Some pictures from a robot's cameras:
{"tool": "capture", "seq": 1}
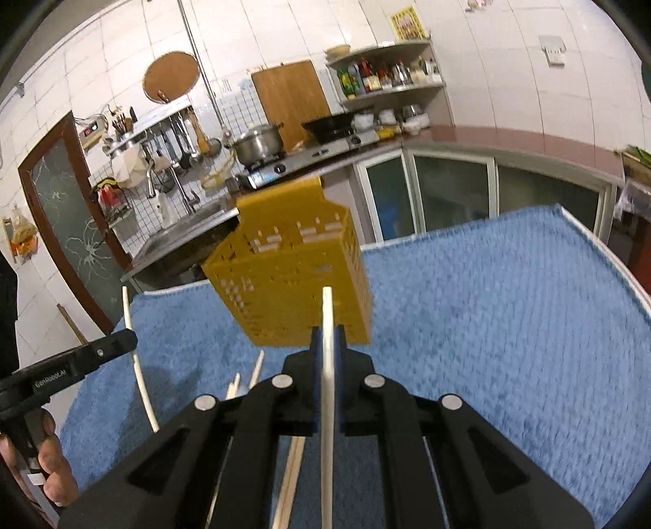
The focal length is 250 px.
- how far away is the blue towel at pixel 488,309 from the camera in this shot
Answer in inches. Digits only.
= 9.3
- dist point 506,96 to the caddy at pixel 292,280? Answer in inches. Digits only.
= 61.8
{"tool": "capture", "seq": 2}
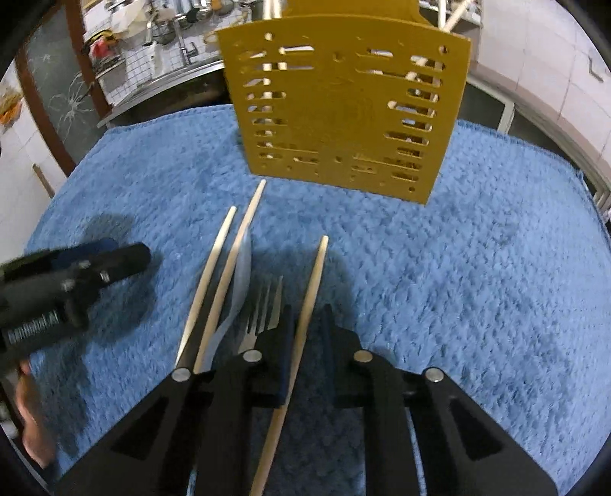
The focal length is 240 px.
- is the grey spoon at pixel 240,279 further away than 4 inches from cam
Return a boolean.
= true
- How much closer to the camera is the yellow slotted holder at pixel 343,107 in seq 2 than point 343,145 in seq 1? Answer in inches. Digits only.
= 39.7
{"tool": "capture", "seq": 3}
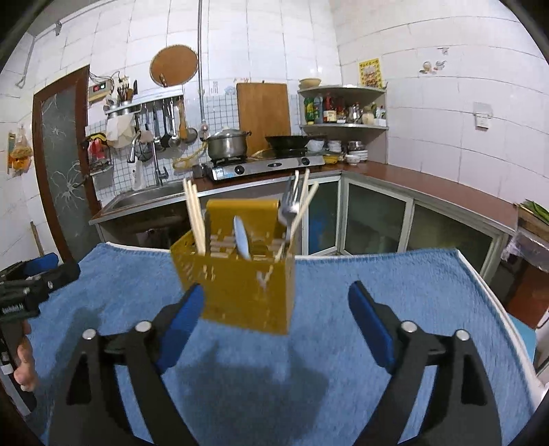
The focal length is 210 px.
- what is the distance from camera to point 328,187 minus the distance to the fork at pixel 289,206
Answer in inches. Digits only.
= 42.0
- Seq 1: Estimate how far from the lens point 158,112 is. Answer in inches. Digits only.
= 40.5
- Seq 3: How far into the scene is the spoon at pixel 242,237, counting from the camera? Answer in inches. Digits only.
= 10.8
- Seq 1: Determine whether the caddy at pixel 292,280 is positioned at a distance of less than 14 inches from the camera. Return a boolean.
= true
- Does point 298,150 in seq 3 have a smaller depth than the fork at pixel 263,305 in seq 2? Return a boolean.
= false
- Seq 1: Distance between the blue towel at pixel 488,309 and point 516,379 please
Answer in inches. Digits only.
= 3.7
